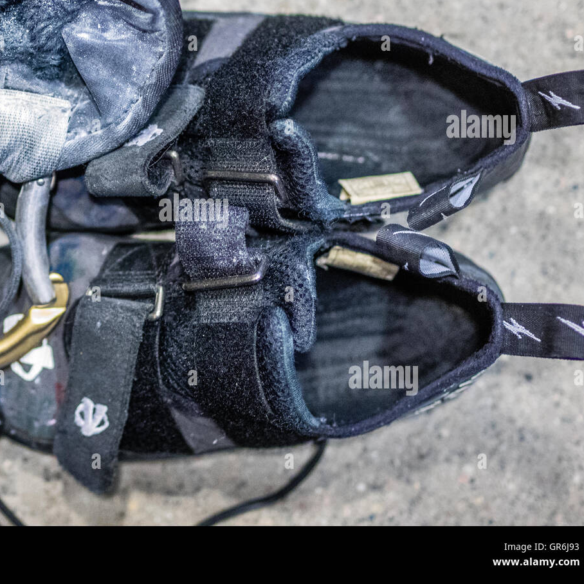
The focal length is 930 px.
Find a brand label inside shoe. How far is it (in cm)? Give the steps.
Location: (379, 188)
Opposite edges: (339, 194), (419, 184)
Apparent size = sqrt((419 - 339)^2 + (194 - 184)^2) = 81 px
Actual size: about 3.5 cm
Depth = focal length * actual size / apparent size = 930 * 3.5 / 81 = 40.2 cm
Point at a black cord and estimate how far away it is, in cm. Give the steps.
Location: (269, 496)
Opposite edges: (199, 526), (326, 442)
Apparent size = sqrt((326 - 199)^2 + (526 - 442)^2) = 152 px
Actual size: about 7.7 cm
Depth = focal length * actual size / apparent size = 930 * 7.7 / 152 = 47.1 cm
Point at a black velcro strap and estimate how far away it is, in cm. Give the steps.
Location: (99, 386)
Opposite edges: (84, 483), (112, 300)
Apparent size = sqrt((112 - 84)^2 + (483 - 300)^2) = 185 px
Actual size: about 8.1 cm
Depth = focal length * actual size / apparent size = 930 * 8.1 / 185 = 40.7 cm
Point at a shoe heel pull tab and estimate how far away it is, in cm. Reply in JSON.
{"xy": [547, 330], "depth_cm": 36.7}
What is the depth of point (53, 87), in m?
0.384
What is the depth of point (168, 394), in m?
0.403
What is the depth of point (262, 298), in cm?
36.6
